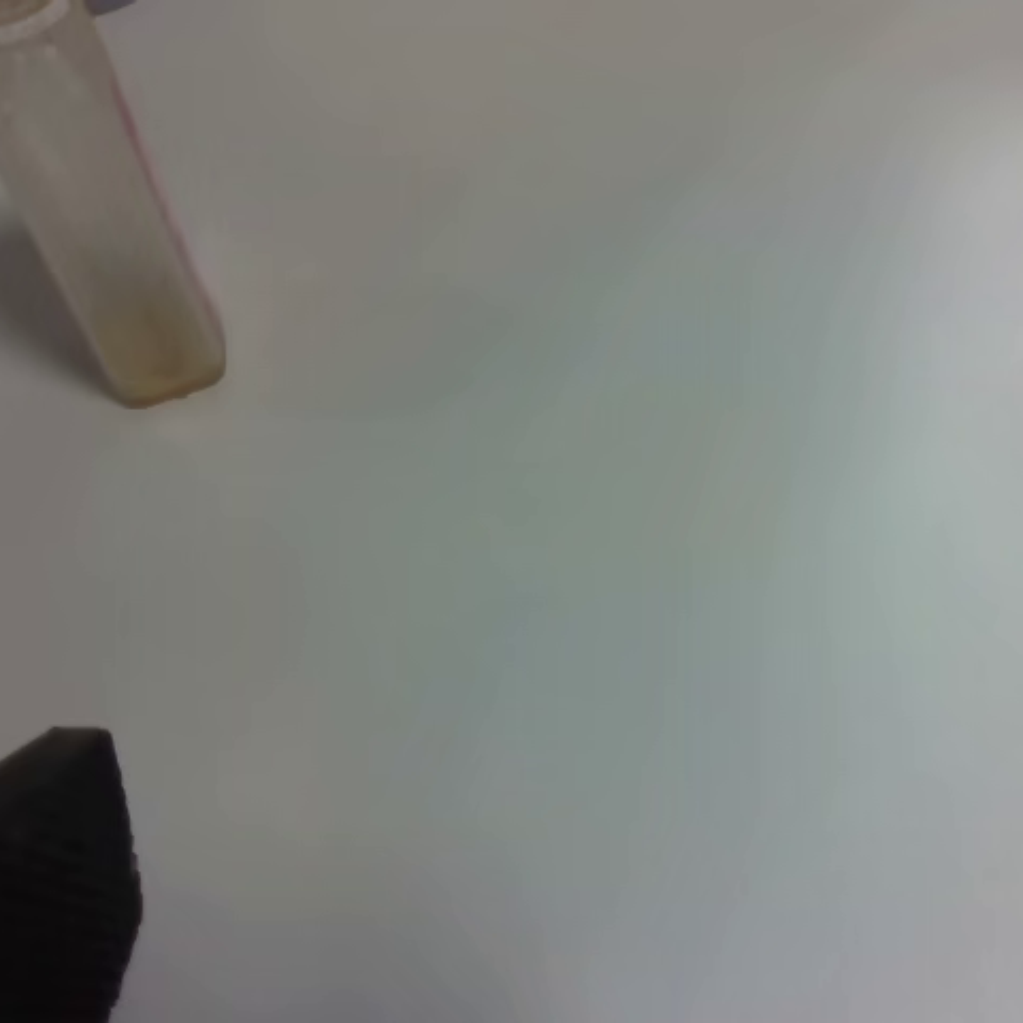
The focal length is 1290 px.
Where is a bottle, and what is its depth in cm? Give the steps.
Pixel: (41, 101)
Edge pixels: (24, 218), (147, 167)
Size in pixels = sqrt((147 - 24)^2 + (218 - 167)^2) = 133 px
True size: about 3.9 cm
Depth = focal length * true size / size in pixels = 1290 * 3.9 / 133 = 37.8 cm
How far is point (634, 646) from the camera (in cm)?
39.4
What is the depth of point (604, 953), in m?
0.337
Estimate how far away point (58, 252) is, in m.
0.402
